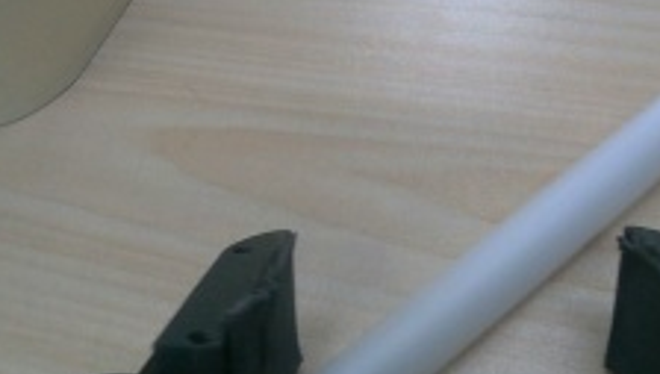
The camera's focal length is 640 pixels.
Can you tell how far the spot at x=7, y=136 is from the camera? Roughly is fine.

About 15 centimeters from the camera.

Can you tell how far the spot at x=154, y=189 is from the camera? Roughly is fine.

About 13 centimeters from the camera.

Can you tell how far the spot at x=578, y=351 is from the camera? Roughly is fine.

About 10 centimeters from the camera.

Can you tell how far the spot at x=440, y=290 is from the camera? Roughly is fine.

About 10 centimeters from the camera.

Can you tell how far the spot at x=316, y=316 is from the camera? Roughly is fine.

About 11 centimeters from the camera.

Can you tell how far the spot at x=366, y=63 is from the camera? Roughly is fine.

About 15 centimeters from the camera.

